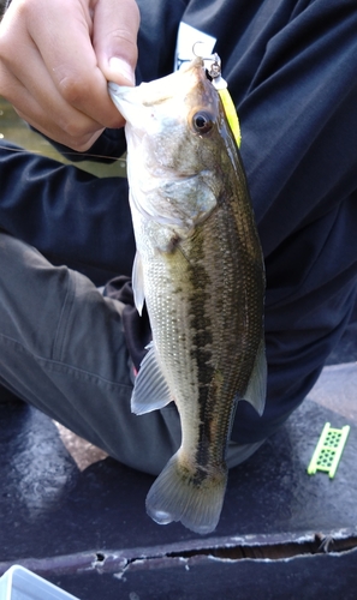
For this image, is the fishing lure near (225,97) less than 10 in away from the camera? No
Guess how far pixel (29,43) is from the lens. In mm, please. About 464 mm
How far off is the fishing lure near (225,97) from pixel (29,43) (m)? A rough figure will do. About 0.11 m
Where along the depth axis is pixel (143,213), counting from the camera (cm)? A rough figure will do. About 49 cm
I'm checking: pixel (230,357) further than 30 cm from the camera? Yes
